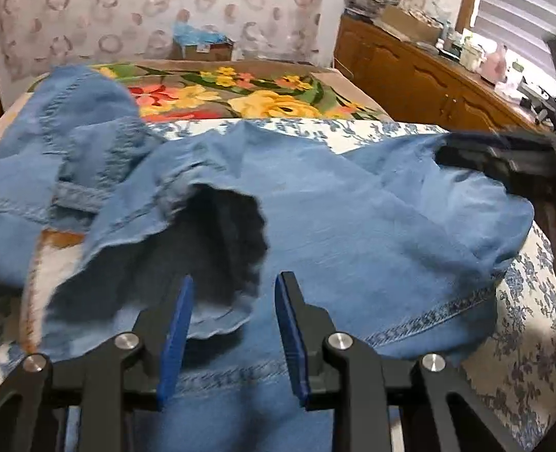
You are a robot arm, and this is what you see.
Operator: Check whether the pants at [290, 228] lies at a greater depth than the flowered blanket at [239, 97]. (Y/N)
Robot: N
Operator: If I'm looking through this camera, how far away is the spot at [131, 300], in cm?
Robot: around 15.0 cm
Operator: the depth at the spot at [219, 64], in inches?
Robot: around 49.1 in
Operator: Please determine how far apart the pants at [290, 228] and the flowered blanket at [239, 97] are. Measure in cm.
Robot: around 95.5 cm
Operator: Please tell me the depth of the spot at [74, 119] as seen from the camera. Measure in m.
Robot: around 0.252 m
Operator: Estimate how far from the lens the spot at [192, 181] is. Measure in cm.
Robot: around 13.5 cm
